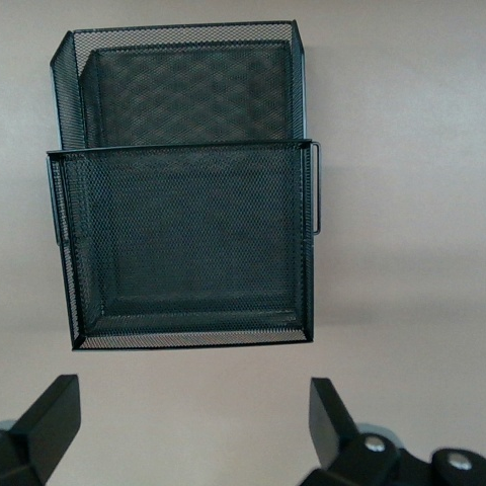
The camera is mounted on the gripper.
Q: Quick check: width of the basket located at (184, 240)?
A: About 251 millimetres across.
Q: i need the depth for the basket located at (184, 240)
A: 523 millimetres.
